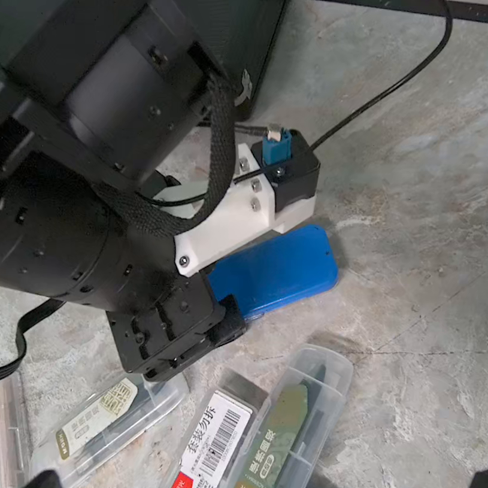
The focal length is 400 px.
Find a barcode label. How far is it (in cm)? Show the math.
Pixel: (226, 417)
Edge pixels: (184, 451), (225, 471)
Span in pixels = √((225 − 184)² + (471 − 451)²) = 46 px
True span ≈ 3.0 cm
Distance from the camera = focal length × true span ÷ span in pixels = 400 × 3.0 ÷ 46 = 26.1 cm
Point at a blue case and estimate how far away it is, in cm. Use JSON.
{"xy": [281, 270], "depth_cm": 31.0}
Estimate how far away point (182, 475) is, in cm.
26.7
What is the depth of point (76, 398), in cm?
32.7
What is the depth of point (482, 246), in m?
0.288
